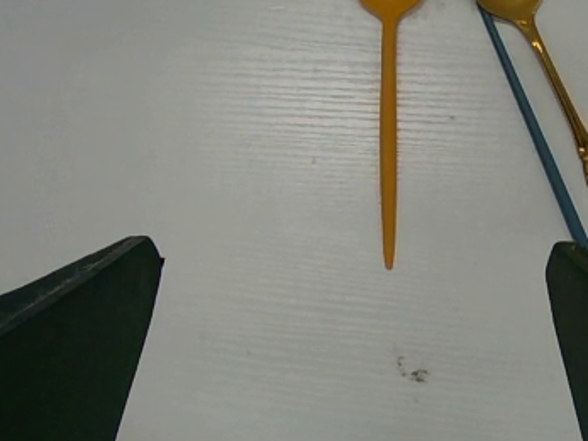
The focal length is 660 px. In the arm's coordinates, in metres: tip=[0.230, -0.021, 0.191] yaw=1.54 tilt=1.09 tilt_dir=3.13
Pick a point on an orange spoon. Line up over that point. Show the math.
Orange spoon: at (388, 83)
Where the gripper would land: (380, 288)
Offset right in the image: about 0.004 m
Offset up in the image: about 0.105 m
Image right, in the arm's axes = (cos(yaw), sin(yaw)) = (cos(1.54), sin(1.54)) = (0.031, 1.000)
Image up, in the arm's axes = (-sin(yaw), cos(yaw)) = (-1.000, 0.031)
Move = offset right * image right + offset up * image up = 0.004 * (0.031, 1.000) + 0.105 * (-1.000, 0.031) = (-0.105, 0.007) m
Goal = tip + move = (0.230, -0.021) + (-0.105, 0.007) = (0.125, -0.014) m
Length of the move = sqrt((-0.105)^2 + 0.007^2) = 0.105 m
Lined up to begin with (within 0.02 m)? 0.105 >= 0.02, so no
